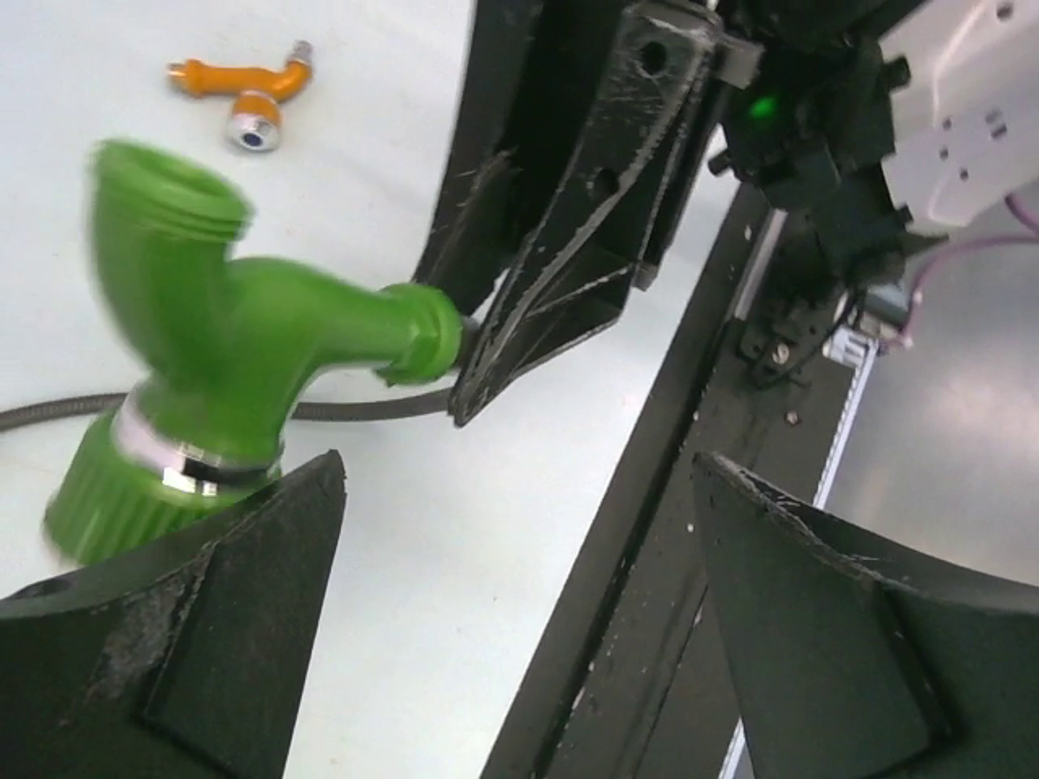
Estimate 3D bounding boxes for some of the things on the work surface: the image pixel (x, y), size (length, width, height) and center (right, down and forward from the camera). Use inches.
orange pipe fitting: [254, 124], [4.5, 3.7, 1.2], [-8.6, -9.5, 20.7] in

